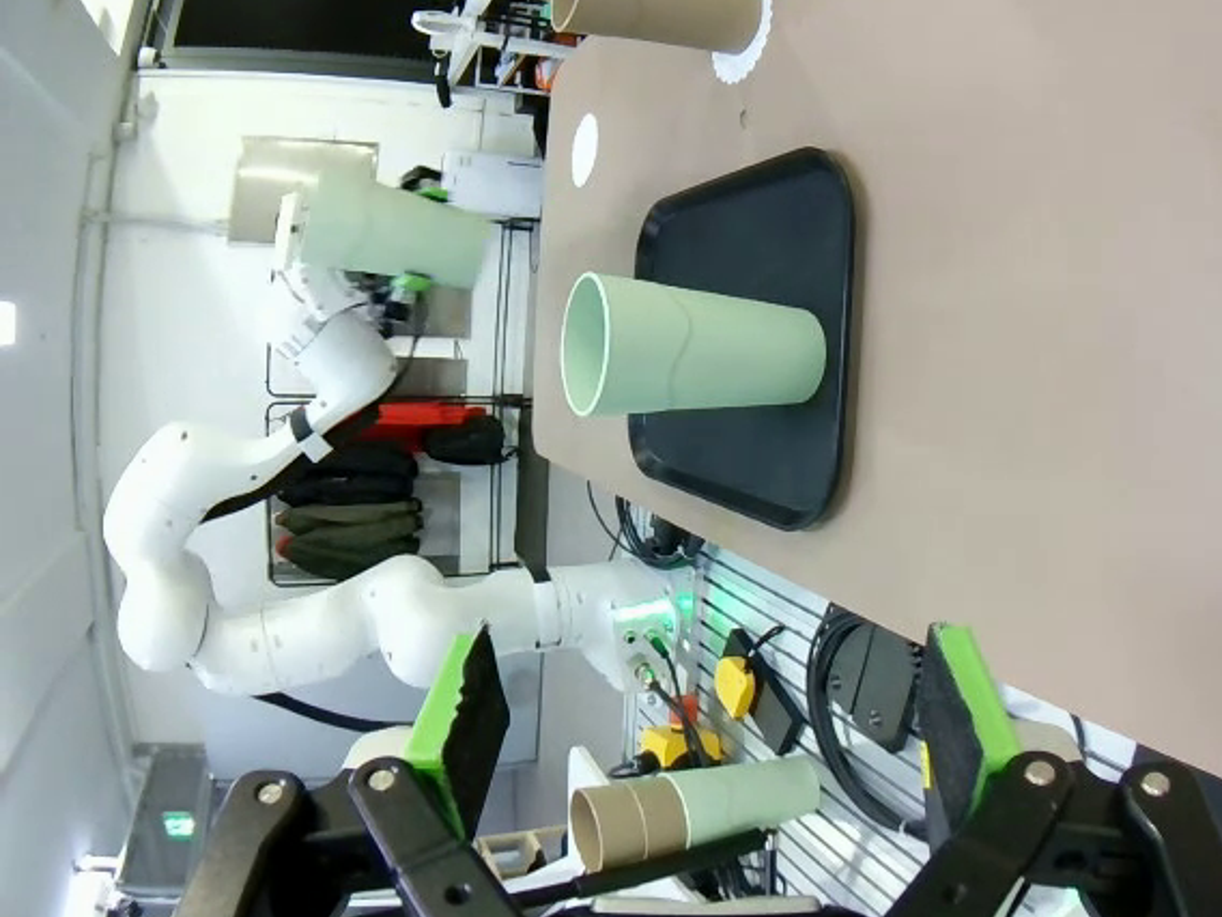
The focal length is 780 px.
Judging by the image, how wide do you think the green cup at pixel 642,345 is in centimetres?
7.1 centimeters
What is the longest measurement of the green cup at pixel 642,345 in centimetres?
17.2 centimeters
